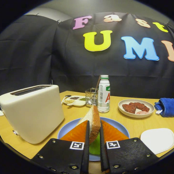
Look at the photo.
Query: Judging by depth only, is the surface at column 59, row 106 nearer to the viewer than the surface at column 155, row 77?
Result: yes
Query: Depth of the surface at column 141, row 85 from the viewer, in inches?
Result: 22.6 inches
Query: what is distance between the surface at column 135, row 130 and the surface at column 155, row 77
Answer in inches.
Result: 24.6 inches
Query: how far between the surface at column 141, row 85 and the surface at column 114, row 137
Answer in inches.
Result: 27.0 inches
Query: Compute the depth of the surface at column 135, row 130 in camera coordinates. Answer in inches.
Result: 7.5 inches
